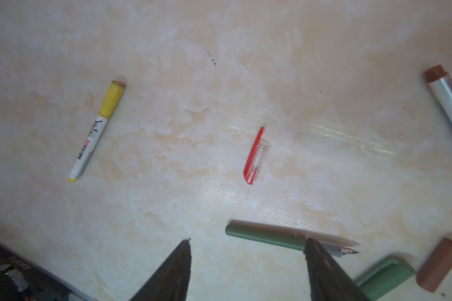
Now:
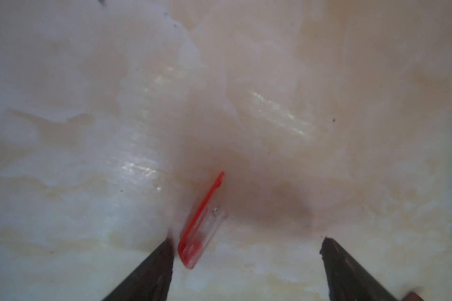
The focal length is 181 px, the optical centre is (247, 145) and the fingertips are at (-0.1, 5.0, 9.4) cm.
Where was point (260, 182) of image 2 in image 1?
[283, 132]
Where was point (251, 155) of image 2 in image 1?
[277, 117]
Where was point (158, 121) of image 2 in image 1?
[233, 106]
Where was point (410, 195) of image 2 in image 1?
[399, 136]
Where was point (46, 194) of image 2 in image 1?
[191, 145]
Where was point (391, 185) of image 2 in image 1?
[379, 130]
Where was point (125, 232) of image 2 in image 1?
[219, 165]
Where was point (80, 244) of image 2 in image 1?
[201, 172]
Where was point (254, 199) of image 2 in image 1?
[282, 143]
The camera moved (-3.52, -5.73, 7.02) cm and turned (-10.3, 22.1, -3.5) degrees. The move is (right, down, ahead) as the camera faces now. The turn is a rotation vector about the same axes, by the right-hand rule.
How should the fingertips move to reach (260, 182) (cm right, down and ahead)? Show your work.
Match in image 1: (283, 132)
Lens distortion: small
Corrected for the turn = (283, 132) rotated by (10.3, -22.1, 3.5) degrees = (214, 98)
Parallax in y = 98 - 182 = -84 px
Pixels from centre = 98 - 145 = -47 px
Depth = (focal length * move down - pixels from centre * move ahead) / parallax = (181 * (-5.73) - (-47) * 7.02) / (-84) = (-1037.13 - (-329.94)) / (-84) = -707.19 / (-84) = 8.4 cm
Right of the camera = (x - centre x) * depth / focal length = (260 - 247) * 8.4 / 181 = 0.6 cm
Down from the camera = (y - centre y) * depth / focal length = (182 - 145) * 8.4 / 181 = 1.7 cm
Offset = (right, down, depth) - fingertips = (0.6, 1.7, 8.4) - (-0.1, 5.0, 9.4) = (0.7, -3.3, -1.0) cm
Between the fingers? no
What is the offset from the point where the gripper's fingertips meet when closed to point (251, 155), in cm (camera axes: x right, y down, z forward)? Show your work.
Match in image 1: (277, 117)
Lens distortion: small
Corrected for the turn = (277, 117) rotated by (10.3, -22.1, 3.5) degrees = (209, 81)
Parallax in y = 81 - 155 = -74 px
Pixels from centre = 81 - 145 = -64 px
Depth = (focal length * move down - pixels from centre * move ahead) / parallax = (181 * (-5.73) - (-64) * 7.02) / (-74) = (-1037.13 - (-449.28)) / (-74) = -587.85 / (-74) = 7.9 cm
Right of the camera = (x - centre x) * depth / focal length = (251 - 247) * 7.9 / 181 = 0.2 cm
Down from the camera = (y - centre y) * depth / focal length = (155 - 145) * 7.9 / 181 = 0.4 cm
Offset = (right, down, depth) - fingertips = (0.2, 0.4, 7.9) - (-0.1, 5.0, 9.4) = (0.3, -4.6, -1.5) cm
Between the fingers? no
